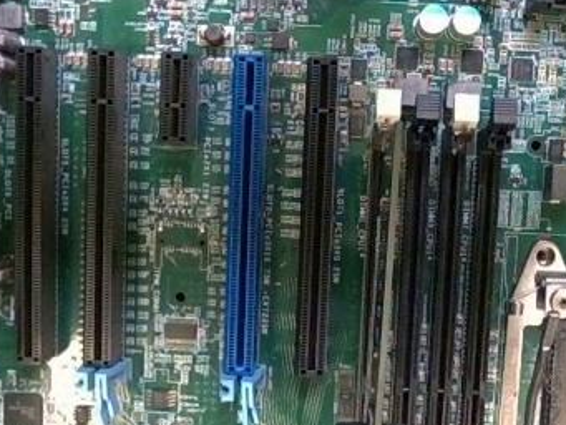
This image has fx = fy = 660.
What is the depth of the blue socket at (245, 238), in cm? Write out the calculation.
True size ≈ 9.0 cm
Edges: (241, 378), (251, 52)
Apparent size = √((251 - 241)² + (378 - 52)²) = 326 px
Depth = focal length × true size / apparent size = 660 × 9.0 / 326 = 18.2 cm
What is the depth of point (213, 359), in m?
0.20
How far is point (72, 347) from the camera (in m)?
0.19
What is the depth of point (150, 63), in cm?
18.7
